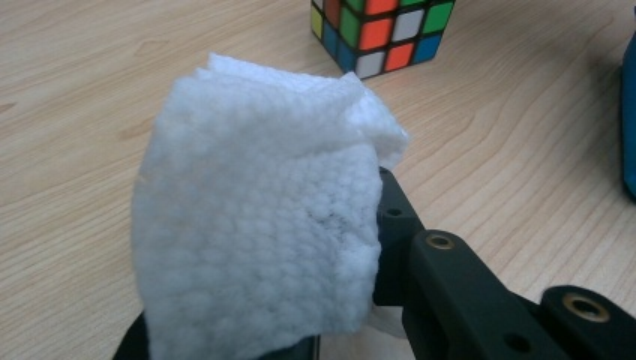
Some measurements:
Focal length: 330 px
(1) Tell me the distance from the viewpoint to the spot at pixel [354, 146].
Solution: Approximately 0.081 meters.
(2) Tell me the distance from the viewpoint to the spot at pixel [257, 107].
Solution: Approximately 0.066 meters.
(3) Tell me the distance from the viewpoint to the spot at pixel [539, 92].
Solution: Approximately 0.181 meters.
